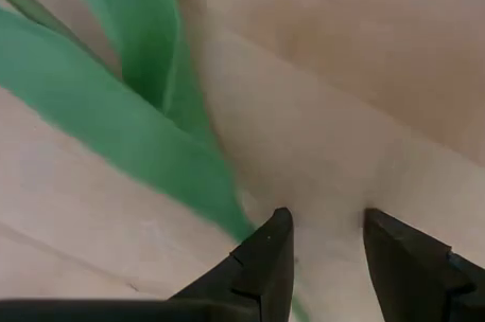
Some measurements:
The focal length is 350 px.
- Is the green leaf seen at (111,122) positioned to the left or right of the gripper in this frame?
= left
